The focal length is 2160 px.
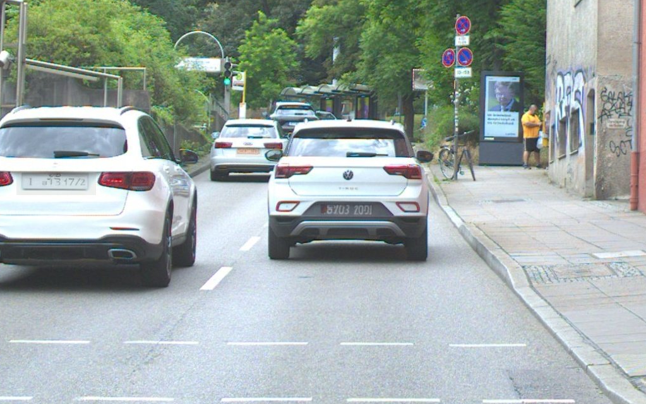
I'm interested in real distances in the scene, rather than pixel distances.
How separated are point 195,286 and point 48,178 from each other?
189 cm

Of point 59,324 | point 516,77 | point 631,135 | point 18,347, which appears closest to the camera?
point 18,347

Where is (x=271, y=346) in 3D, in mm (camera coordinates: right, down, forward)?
(-351, 972, 14679)

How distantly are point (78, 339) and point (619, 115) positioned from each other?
23603 millimetres

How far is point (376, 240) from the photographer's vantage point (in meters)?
23.4

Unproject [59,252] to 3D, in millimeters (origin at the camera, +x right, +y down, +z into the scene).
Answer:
(-2237, 424, 18426)

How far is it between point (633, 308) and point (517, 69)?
43.0 meters

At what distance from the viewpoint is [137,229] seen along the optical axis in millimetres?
18413

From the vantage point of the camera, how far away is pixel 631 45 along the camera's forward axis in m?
37.8

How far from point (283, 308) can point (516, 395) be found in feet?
18.7

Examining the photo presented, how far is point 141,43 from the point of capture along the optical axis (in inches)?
1955

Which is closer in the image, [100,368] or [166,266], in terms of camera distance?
[100,368]

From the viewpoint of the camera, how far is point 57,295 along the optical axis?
18675mm

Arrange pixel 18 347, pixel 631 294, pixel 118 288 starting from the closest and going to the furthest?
1. pixel 18 347
2. pixel 631 294
3. pixel 118 288

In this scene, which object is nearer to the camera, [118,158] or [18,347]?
[18,347]

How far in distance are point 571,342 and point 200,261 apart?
7.71 m

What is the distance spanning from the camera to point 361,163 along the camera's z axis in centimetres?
2274

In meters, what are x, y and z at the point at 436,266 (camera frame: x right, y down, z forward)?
(1.19, 0.67, 22.72)

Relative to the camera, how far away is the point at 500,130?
59377mm

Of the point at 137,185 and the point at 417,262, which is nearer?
the point at 137,185

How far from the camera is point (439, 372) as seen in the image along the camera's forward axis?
1309 centimetres

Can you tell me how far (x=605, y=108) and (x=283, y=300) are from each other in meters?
21.7

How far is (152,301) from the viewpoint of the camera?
59.2 feet
